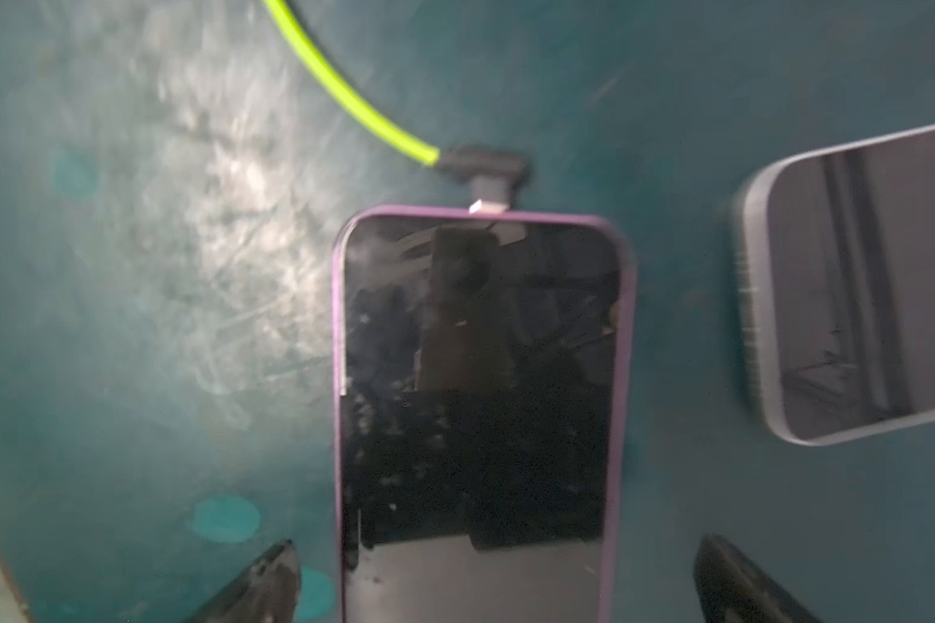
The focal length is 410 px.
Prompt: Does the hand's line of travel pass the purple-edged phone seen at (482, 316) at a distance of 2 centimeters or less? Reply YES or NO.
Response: NO

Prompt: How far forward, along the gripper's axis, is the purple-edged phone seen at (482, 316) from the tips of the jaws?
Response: approximately 3.6 centimeters

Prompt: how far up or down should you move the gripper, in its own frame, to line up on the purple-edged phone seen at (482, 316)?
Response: up by 4.4 centimeters

